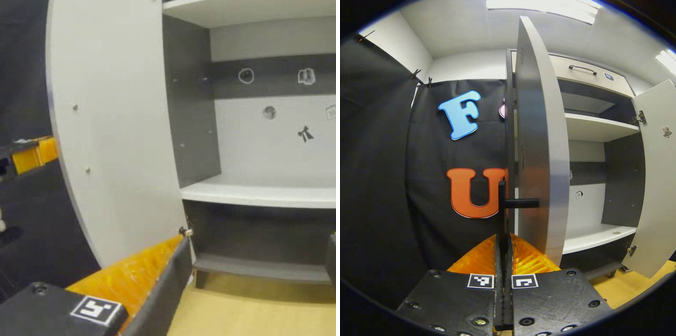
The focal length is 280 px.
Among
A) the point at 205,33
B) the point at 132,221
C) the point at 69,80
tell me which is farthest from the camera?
the point at 205,33

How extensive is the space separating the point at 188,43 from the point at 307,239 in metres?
0.496

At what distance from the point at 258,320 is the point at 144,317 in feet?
1.573

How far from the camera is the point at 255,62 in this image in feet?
1.714

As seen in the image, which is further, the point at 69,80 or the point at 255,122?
the point at 255,122

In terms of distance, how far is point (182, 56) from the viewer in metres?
0.454

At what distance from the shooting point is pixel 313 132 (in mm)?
518

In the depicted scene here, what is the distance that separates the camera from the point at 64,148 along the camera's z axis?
27.3 centimetres

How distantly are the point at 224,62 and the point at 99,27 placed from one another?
0.359 m

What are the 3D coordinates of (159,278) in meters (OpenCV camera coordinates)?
(-0.007, 0.055, 0.113)

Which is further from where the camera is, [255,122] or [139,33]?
[255,122]

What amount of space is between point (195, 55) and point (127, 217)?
0.363m

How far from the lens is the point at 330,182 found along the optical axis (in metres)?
0.464

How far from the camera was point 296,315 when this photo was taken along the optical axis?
42.2 cm

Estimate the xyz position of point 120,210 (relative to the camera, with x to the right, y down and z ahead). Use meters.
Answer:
(-0.063, 0.061, 0.350)

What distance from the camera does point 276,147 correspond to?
57.7 centimetres

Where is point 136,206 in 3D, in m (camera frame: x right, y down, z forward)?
(-0.046, 0.060, 0.377)

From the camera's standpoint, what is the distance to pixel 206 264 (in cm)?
50.5

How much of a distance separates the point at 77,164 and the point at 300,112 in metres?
0.457

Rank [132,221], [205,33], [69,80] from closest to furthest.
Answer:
[69,80] → [132,221] → [205,33]

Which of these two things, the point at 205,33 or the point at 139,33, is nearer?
the point at 139,33

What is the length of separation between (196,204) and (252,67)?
344 mm

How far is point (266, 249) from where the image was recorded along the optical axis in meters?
0.499
